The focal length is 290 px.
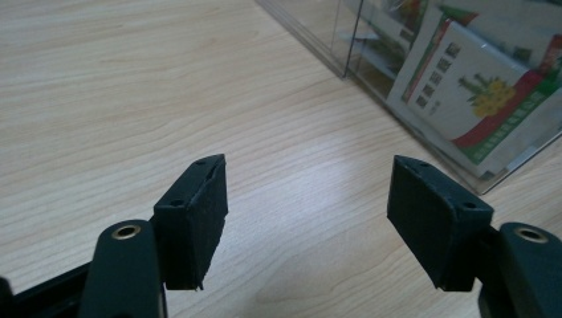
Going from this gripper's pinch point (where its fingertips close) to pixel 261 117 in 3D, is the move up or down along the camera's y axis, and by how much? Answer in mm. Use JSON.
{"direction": "up", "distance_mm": 37}

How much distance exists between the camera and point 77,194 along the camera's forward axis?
160mm

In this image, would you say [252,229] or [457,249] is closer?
[457,249]

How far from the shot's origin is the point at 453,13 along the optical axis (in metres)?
0.146

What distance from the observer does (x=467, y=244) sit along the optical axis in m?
0.069

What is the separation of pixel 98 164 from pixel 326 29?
0.626ft

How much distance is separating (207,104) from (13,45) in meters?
0.188

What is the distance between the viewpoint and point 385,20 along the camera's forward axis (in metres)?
0.183

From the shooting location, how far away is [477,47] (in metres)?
0.141

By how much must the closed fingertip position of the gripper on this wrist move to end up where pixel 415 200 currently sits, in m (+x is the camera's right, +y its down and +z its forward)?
(0.030, 0.005, -0.029)

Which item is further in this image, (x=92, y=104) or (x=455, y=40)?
(x=92, y=104)

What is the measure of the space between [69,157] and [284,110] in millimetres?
141

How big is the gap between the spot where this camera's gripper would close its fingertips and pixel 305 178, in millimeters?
61

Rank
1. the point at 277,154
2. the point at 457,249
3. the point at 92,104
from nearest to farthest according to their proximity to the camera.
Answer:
the point at 457,249 < the point at 277,154 < the point at 92,104

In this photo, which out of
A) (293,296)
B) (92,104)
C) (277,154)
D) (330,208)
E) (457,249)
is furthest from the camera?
(92,104)

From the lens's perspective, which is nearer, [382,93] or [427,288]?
[427,288]

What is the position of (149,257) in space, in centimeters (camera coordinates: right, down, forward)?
(-2.7, 2.0, 5.8)

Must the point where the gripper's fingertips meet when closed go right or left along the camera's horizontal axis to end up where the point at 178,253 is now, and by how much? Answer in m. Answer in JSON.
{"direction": "left", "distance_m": 0.035}

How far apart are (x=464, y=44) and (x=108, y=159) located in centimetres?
21.0

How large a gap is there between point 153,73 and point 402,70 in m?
0.188

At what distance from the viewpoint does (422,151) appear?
0.192 metres

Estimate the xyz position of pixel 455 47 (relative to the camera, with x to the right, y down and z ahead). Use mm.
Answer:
(92, -59, 150)

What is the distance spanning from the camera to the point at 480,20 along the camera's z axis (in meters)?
0.136

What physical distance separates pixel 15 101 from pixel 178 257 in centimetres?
22.0

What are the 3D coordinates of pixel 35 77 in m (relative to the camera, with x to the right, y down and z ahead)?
(-0.190, -0.063, 0.221)

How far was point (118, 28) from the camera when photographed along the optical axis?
0.272 metres

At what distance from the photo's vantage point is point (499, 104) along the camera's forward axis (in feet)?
0.462
